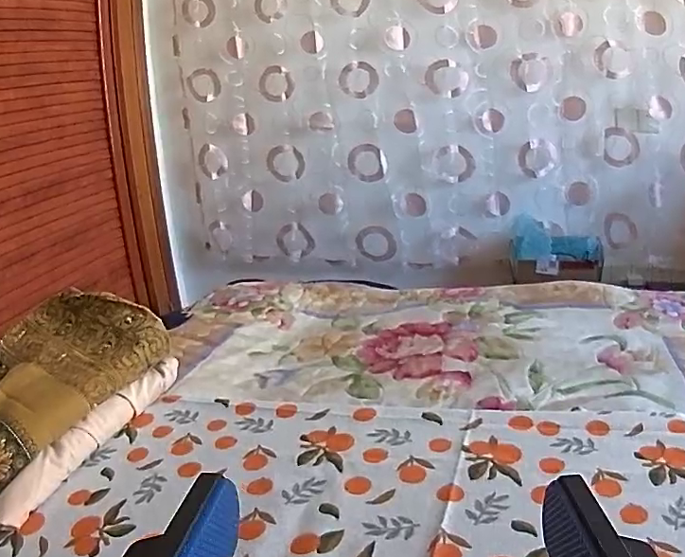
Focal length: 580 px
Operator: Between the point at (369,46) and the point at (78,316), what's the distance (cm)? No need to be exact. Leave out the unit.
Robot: 171
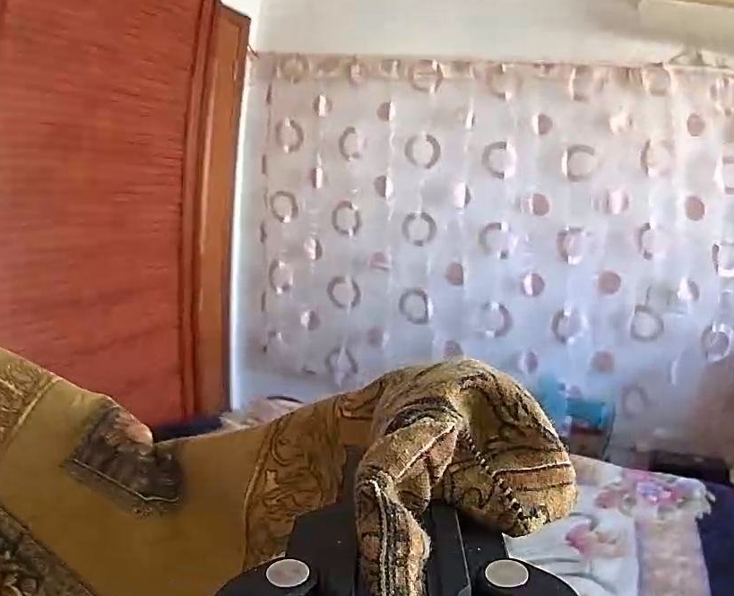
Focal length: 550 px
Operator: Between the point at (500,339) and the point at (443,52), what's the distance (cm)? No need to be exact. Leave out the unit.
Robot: 124
